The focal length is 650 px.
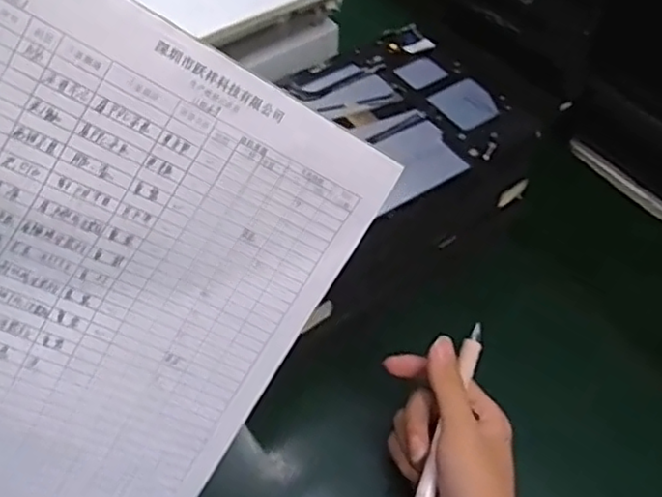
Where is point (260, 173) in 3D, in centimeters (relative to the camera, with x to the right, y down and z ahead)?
(-3.3, -3.4, 28.9)

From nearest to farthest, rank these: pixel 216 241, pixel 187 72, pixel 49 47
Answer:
pixel 49 47 → pixel 187 72 → pixel 216 241

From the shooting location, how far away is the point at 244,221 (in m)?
0.301

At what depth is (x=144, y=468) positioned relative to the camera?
0.332m

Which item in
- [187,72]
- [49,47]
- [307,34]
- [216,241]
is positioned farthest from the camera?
[307,34]

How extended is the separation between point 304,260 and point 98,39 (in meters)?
0.145

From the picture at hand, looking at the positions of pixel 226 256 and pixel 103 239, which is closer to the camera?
pixel 103 239

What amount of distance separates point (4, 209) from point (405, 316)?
1.081ft

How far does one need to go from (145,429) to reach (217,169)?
141 millimetres

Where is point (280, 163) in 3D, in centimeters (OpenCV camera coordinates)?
(-2.4, -3.9, 29.0)

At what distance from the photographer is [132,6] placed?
236 mm

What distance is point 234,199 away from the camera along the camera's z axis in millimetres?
291

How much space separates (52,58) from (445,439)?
29.3 centimetres

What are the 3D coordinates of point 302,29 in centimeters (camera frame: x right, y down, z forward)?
(-2.7, -19.4, 56.0)

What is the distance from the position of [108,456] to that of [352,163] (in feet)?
0.620

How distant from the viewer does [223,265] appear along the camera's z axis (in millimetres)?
309

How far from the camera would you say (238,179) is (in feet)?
0.936

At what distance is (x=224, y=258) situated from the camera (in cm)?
30.8

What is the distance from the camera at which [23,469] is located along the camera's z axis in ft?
0.997

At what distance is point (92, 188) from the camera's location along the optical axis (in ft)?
0.857

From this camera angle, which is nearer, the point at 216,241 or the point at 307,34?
the point at 216,241

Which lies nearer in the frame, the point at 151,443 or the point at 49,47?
the point at 49,47

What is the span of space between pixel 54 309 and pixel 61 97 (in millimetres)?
101
